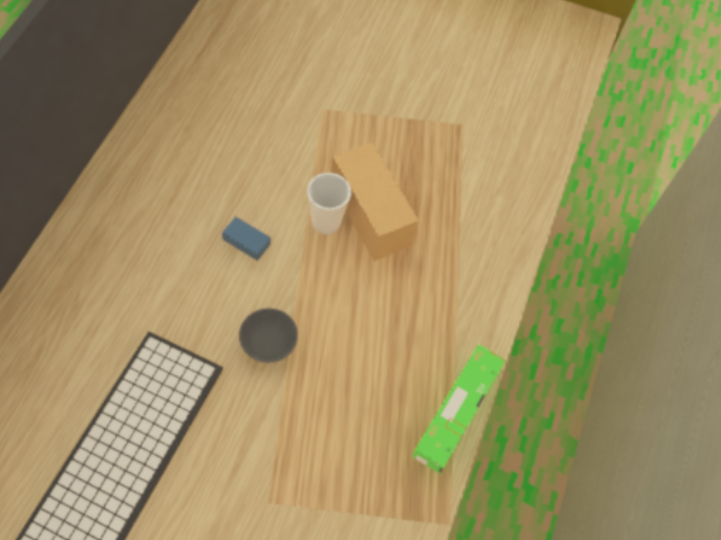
[INFO] the box at pixel (458, 408) distance to camera (m): 1.33
[INFO] which nearer the keyboard at pixel (98, 492) vs the block at pixel (246, 238): keyboard
[INFO] range to the point at (162, 368) (m): 1.34
[INFO] closer to viewer the point at (316, 196) vs the point at (679, 26): point at (316, 196)
[INFO] the point at (465, 390) depth from viewpoint (m): 1.34
[INFO] estimated 3D distance, the box at pixel (458, 408) to the point at (465, 390) (m): 0.03
